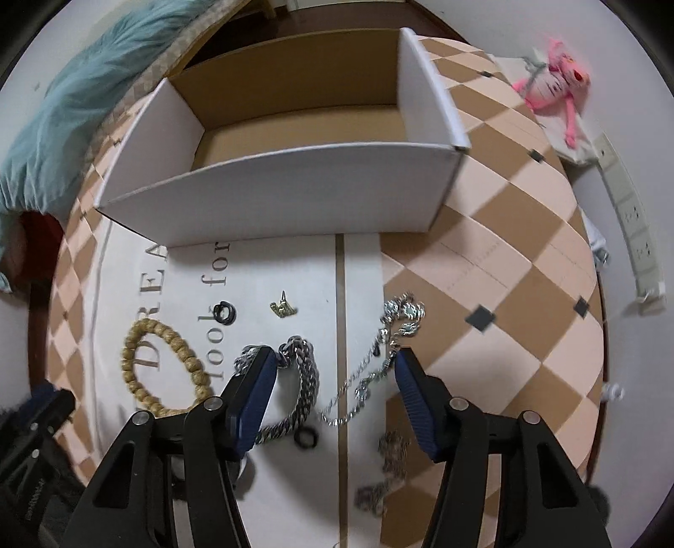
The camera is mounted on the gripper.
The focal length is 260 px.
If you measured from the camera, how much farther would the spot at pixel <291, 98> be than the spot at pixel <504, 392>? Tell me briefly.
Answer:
1.9in, approximately.
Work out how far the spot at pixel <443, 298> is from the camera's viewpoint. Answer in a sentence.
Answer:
The spot at pixel <443, 298> sits about 5.0in away.
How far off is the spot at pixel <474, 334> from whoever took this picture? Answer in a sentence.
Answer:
The spot at pixel <474, 334> sits about 4.7in away.
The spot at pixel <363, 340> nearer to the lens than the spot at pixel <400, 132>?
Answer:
Yes
